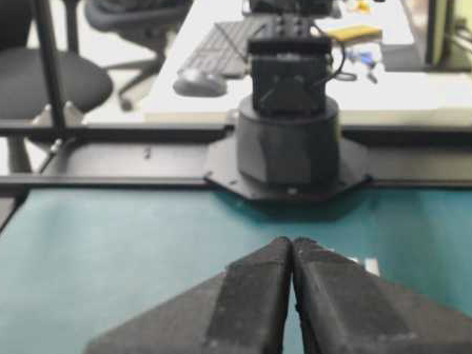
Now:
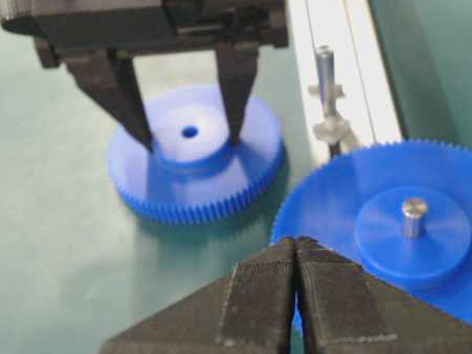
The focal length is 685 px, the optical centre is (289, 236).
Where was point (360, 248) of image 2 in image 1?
out of view
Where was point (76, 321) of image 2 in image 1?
out of view
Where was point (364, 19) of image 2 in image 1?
hidden
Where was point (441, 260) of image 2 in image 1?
out of view
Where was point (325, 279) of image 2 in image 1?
on the gripper
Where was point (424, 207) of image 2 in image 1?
out of view
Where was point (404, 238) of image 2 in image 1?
out of view
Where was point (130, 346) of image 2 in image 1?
on the gripper
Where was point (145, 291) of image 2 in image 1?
out of view
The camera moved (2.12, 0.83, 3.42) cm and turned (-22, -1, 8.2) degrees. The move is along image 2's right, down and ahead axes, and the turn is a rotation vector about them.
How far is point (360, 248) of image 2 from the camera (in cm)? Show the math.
In image 1: out of view, so can't triangulate
Estimated depth ≈ 35.8 cm
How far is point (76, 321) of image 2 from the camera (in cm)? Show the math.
In image 1: out of view, so can't triangulate
Estimated depth ≈ 42.0 cm
